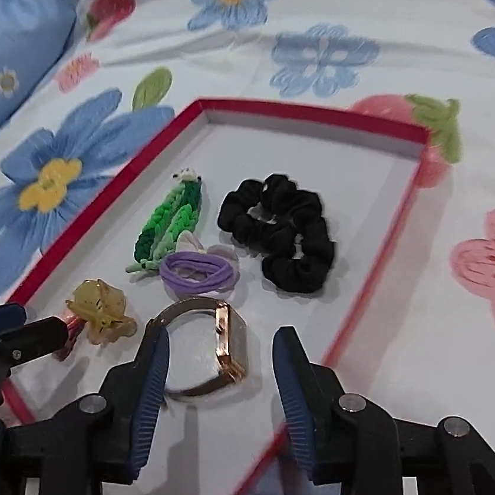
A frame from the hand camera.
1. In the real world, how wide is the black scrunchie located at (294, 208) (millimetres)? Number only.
47
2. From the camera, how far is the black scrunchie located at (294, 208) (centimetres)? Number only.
21.0
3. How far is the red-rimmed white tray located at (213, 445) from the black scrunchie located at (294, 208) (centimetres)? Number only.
13.8
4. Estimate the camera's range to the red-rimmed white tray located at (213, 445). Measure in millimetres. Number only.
158
